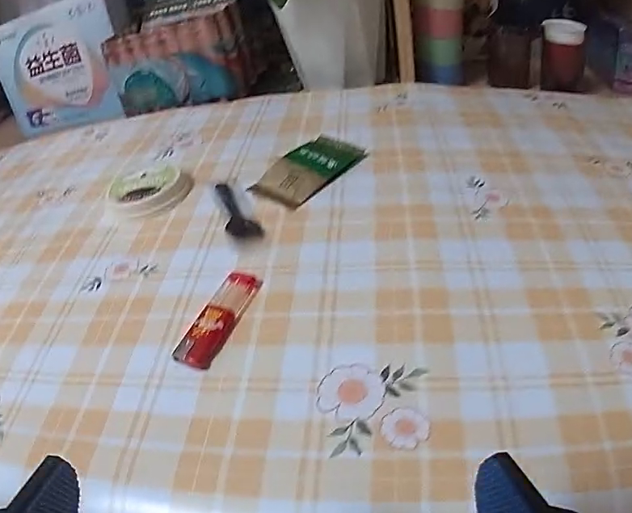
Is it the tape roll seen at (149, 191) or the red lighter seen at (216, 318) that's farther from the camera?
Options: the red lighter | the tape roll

the tape roll

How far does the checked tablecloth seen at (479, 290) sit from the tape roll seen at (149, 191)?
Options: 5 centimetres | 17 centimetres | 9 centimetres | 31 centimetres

31 centimetres

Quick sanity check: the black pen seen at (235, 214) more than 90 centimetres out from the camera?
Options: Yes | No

No

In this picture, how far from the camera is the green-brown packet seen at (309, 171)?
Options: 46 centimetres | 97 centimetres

46 centimetres

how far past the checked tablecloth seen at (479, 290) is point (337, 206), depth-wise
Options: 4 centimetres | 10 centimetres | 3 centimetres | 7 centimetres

10 centimetres

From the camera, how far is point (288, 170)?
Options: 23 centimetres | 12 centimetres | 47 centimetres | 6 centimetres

47 centimetres

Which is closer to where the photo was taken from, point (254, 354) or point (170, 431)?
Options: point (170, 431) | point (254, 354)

point (170, 431)

